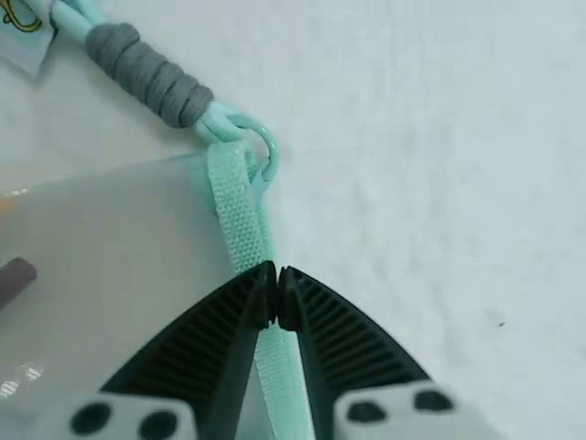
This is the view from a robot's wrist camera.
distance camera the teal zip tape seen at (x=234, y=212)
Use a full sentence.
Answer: From the viewpoint of this photo, the teal zip tape seen at (x=234, y=212) is 13.4 centimeters away.
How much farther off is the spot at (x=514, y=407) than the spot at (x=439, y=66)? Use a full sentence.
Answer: The depth of the spot at (x=514, y=407) minus the depth of the spot at (x=439, y=66) comes out to 2.3 centimeters.
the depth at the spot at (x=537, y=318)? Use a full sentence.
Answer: From where the picture was taken, the spot at (x=537, y=318) is about 15.0 centimeters away.
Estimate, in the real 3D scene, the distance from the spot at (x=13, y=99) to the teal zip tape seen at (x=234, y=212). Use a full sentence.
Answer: Measured point to point, the spot at (x=13, y=99) and the teal zip tape seen at (x=234, y=212) are 8.6 centimeters apart.
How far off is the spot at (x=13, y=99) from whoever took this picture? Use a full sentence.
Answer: The distance between the camera and the spot at (x=13, y=99) comes out to 14.0 centimeters.
